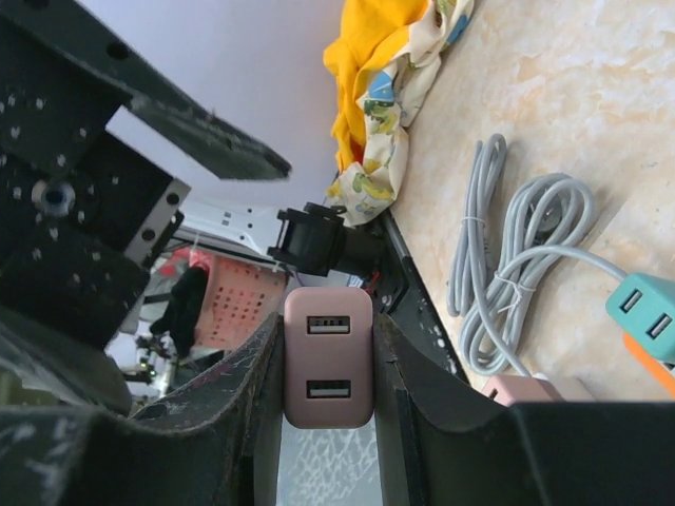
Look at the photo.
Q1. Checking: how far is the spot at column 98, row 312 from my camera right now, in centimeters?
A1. about 19.5 cm

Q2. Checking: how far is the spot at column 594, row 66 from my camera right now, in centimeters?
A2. about 36.5 cm

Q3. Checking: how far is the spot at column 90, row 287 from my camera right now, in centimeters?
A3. about 19.2 cm

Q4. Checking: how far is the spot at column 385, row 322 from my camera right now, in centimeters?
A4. about 12.9 cm

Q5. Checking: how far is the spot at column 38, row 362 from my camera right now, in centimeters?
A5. about 13.7 cm

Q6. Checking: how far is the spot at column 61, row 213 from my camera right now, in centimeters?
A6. about 19.4 cm

